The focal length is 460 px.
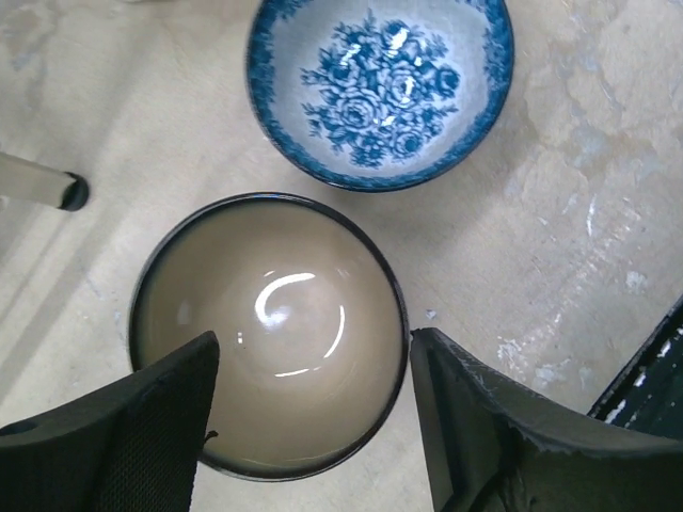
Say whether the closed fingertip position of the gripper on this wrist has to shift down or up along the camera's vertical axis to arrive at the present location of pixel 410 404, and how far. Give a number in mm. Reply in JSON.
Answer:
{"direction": "down", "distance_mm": 56}

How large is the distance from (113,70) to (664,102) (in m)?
0.314

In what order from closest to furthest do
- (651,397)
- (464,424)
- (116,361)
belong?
(464,424), (651,397), (116,361)

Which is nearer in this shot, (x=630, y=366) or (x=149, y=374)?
(x=149, y=374)

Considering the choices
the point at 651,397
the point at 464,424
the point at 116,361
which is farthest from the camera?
the point at 116,361

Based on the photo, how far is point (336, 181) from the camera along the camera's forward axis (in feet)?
0.667

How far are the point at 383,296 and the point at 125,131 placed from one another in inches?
7.46

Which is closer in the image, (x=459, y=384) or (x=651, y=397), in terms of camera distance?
(x=459, y=384)

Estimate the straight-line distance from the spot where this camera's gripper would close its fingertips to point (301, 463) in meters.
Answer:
0.080

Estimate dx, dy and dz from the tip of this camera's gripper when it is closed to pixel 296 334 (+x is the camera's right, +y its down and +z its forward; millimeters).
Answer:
(-20, 18, 113)

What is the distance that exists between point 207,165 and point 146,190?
40 mm

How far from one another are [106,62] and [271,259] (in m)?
0.162

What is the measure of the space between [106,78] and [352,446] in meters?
0.255

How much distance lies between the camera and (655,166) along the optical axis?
239 mm

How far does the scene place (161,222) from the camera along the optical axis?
0.895ft

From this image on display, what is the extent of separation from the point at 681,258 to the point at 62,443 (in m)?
0.279

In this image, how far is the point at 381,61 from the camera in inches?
9.74

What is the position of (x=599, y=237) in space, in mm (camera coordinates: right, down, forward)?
(138, -10, 242)

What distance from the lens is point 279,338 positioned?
262mm

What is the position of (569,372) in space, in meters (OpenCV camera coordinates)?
(0.122, 0.063, 0.243)

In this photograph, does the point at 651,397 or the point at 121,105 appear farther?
the point at 121,105

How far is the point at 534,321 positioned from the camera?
246 mm

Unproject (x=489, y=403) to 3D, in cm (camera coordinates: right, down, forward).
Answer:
(2.8, 2.8, 8.5)

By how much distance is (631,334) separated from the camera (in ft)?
0.785

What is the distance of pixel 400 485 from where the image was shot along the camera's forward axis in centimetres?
25.2

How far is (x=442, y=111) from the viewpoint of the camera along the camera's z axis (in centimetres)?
23.7

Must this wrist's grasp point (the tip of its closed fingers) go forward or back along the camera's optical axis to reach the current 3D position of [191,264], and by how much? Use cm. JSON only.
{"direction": "forward", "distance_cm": 6.7}
